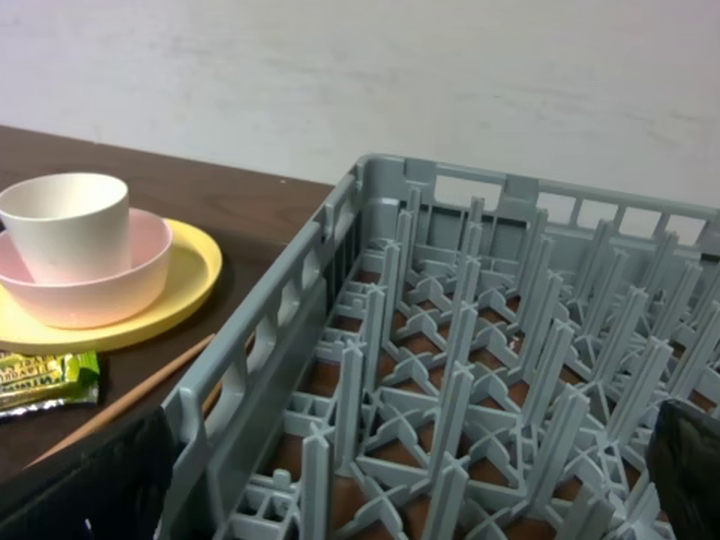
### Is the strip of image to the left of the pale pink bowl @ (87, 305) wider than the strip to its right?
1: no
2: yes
1: no

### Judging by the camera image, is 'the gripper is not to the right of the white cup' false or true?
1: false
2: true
1: false

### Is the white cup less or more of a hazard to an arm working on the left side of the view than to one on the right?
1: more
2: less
1: more

